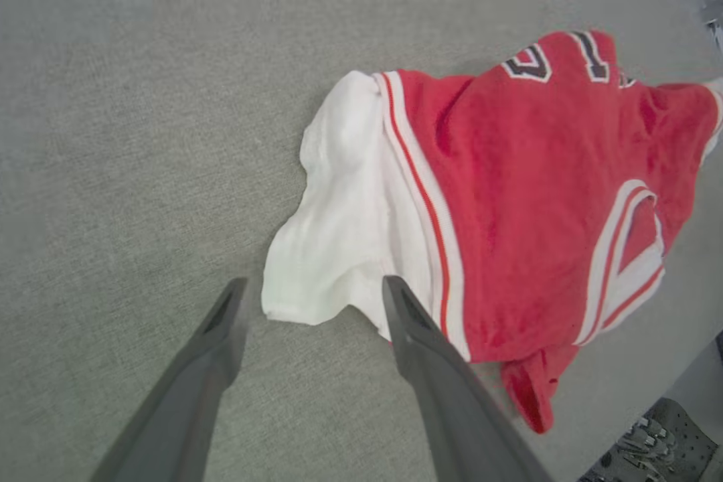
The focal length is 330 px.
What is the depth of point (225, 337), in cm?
8.2
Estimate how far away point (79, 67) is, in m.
0.167
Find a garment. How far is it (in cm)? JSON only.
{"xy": [531, 199], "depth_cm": 16.8}
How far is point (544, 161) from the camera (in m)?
0.167
